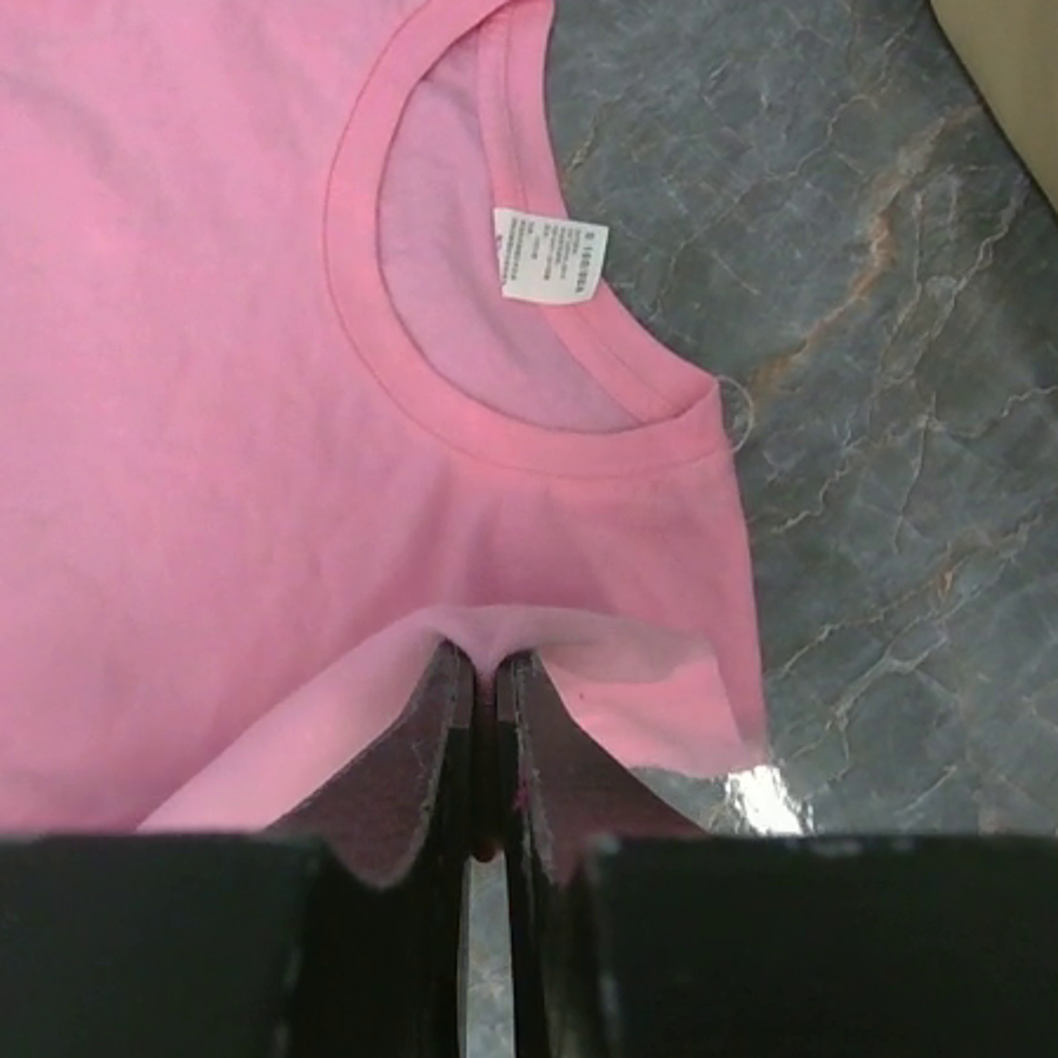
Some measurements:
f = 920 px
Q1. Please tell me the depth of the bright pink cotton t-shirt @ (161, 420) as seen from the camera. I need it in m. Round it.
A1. It's about 0.33 m away.

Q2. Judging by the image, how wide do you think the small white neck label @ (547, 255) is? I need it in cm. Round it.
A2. I'd put it at 4 cm.

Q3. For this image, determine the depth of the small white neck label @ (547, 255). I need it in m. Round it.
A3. Close to 0.32 m.

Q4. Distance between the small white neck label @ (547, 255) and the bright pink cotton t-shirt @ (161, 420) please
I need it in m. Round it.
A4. The distance is about 0.15 m.

